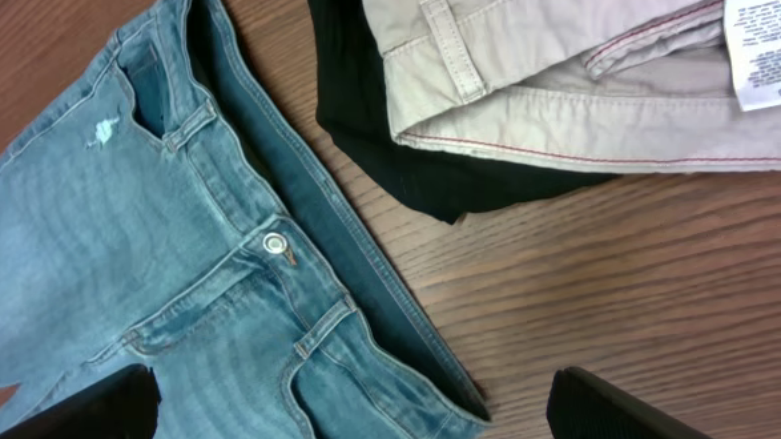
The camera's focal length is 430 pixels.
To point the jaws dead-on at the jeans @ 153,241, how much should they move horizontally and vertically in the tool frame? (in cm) The in-plane displacement from the gripper axis to the jeans @ 153,241 amounts to 15 cm to the left and 7 cm down.
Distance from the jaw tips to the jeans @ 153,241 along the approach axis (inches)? 9 in forward.
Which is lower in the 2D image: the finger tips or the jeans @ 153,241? The finger tips are lower in the 2D image.
